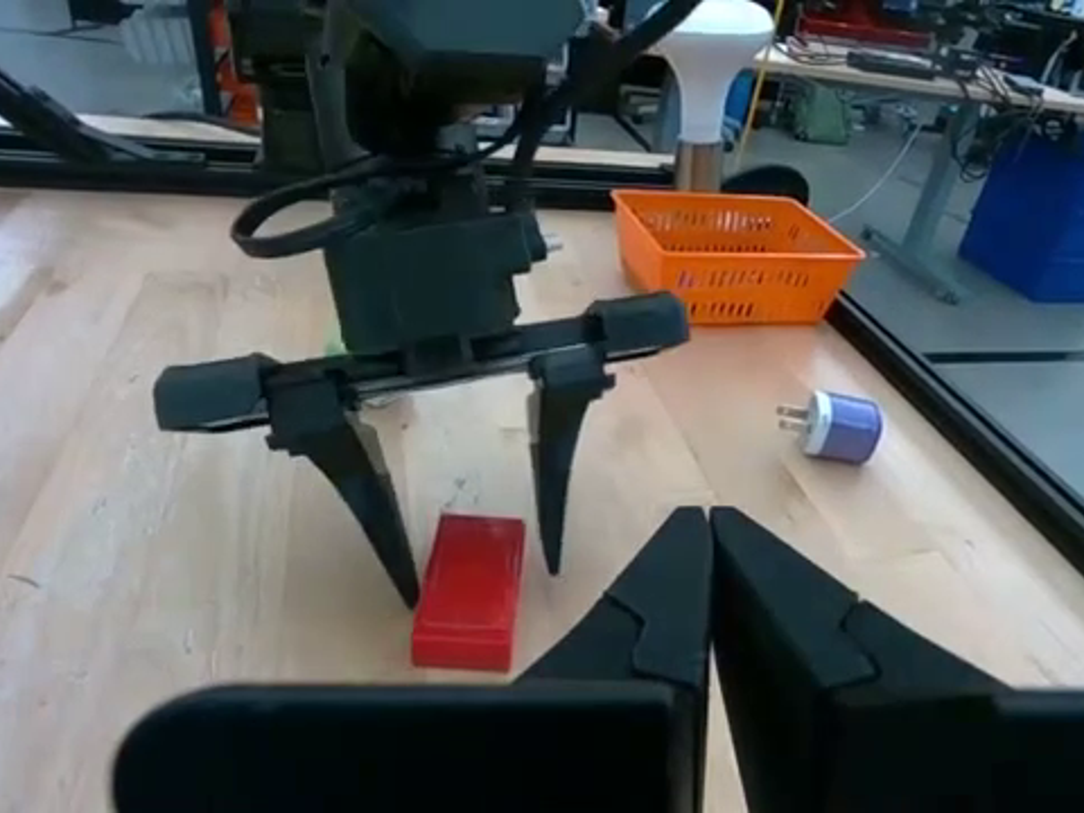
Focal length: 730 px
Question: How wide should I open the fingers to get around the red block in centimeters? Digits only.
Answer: 3.4

